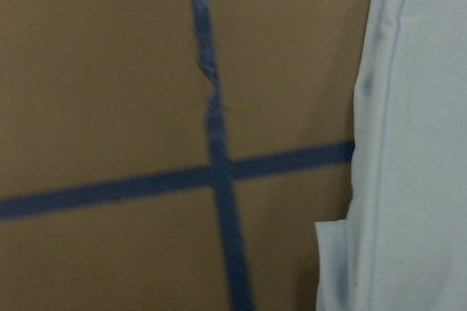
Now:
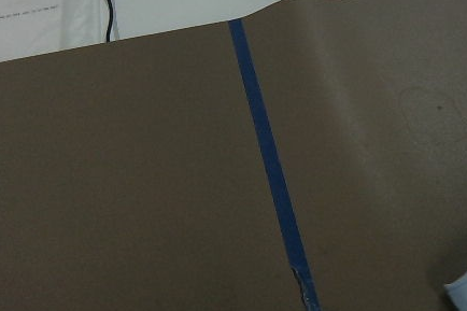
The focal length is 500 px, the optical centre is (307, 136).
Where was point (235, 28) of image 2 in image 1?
out of view
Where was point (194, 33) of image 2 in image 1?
out of view
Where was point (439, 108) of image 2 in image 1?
out of view
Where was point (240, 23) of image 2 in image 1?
out of view
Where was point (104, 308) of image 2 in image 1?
out of view
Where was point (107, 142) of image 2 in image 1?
out of view
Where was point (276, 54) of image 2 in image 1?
out of view
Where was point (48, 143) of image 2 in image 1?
out of view
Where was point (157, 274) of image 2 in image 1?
out of view
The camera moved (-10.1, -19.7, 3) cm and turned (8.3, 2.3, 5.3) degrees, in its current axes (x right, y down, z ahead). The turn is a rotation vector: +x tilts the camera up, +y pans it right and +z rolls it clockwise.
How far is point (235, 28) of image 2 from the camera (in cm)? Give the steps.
Same point in image 1: out of view, so can't triangulate
Depth: about 37.9 cm
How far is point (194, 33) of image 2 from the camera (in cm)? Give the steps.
Same point in image 1: out of view, so can't triangulate
Depth: about 37.7 cm
